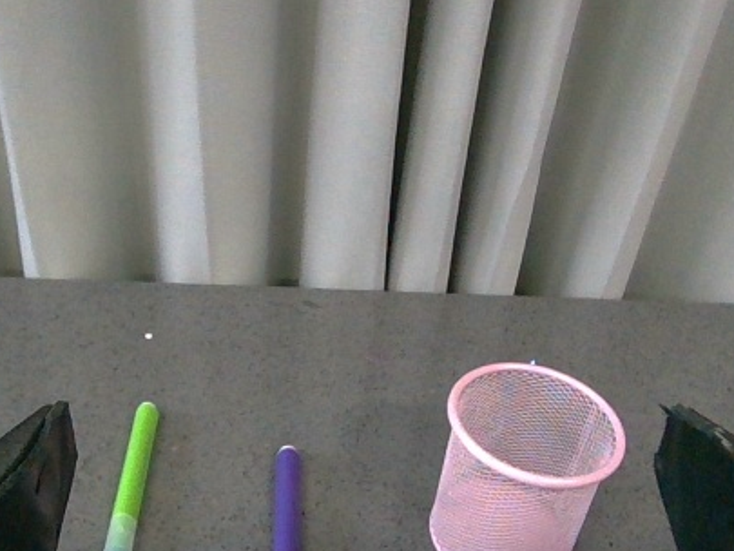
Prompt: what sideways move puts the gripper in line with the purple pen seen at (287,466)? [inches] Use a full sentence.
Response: Relative to the jaws, the side-to-side position of the purple pen seen at (287,466) is 0.5 inches left.

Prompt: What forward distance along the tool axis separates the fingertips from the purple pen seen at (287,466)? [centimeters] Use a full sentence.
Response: The gripper's remaining advance to be level with the purple pen seen at (287,466) is 26.4 centimeters.

